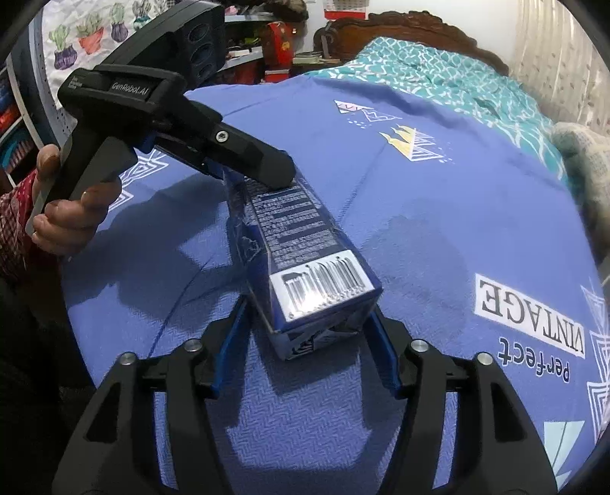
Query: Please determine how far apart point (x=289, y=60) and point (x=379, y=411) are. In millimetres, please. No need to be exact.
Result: 2182 millimetres
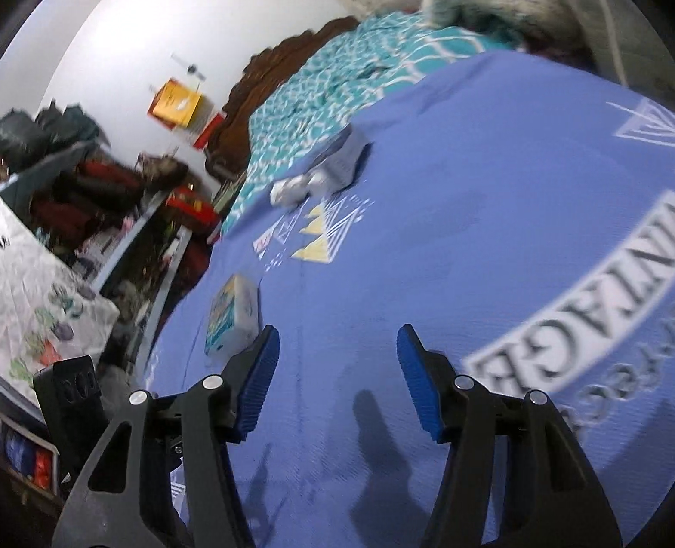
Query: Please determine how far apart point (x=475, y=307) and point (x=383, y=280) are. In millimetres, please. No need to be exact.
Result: 73 millimetres
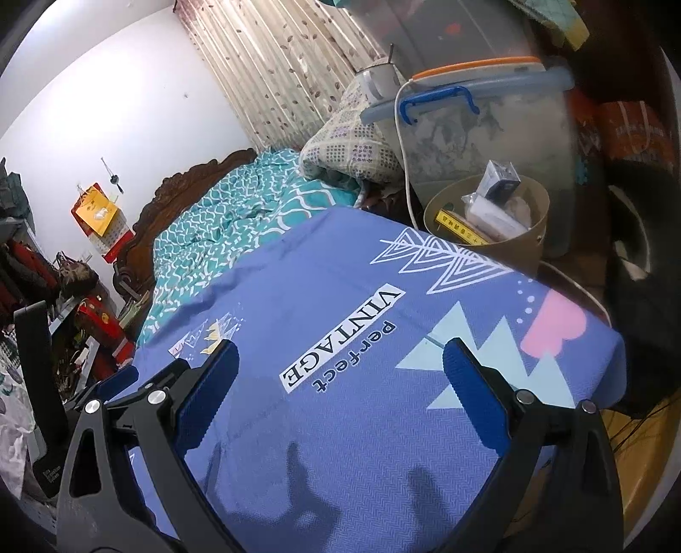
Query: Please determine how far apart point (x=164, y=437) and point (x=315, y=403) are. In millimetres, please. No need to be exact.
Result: 208 millimetres
